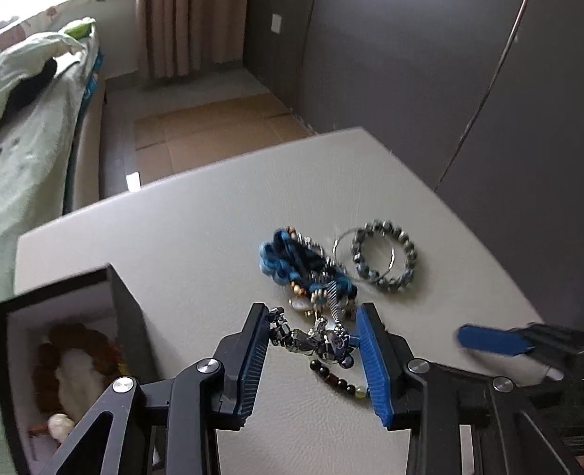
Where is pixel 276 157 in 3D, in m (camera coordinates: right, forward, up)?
(-0.017, 0.304, 0.086)

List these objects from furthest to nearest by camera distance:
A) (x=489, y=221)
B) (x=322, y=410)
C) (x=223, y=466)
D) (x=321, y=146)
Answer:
1. (x=489, y=221)
2. (x=321, y=146)
3. (x=322, y=410)
4. (x=223, y=466)

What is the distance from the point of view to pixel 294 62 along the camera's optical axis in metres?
1.050

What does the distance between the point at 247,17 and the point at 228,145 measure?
35.18 inches

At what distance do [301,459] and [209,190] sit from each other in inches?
9.23

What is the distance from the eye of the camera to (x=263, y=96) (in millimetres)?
1290

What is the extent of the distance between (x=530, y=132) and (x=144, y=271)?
64.4 centimetres

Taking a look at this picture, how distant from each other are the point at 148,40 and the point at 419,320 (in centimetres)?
159.7

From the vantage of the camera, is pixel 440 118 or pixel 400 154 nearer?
pixel 440 118

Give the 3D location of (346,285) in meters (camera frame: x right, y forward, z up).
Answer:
(0.038, 0.200, -0.034)

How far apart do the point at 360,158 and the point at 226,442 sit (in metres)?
0.301

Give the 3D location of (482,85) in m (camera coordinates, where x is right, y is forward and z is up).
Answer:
(0.391, 0.447, 0.318)

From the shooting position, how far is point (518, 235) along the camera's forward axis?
0.488 m

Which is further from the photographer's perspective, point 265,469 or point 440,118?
point 440,118

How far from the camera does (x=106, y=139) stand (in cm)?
100.4

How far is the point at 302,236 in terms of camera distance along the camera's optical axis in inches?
9.61

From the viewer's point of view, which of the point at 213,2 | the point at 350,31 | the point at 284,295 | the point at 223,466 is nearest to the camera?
the point at 223,466

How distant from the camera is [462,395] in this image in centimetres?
6.1

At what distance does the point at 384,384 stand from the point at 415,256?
0.185m

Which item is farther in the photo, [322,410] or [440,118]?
[440,118]

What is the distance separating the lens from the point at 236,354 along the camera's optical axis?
8.3cm

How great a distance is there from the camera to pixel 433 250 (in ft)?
0.809

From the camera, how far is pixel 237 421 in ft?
0.209
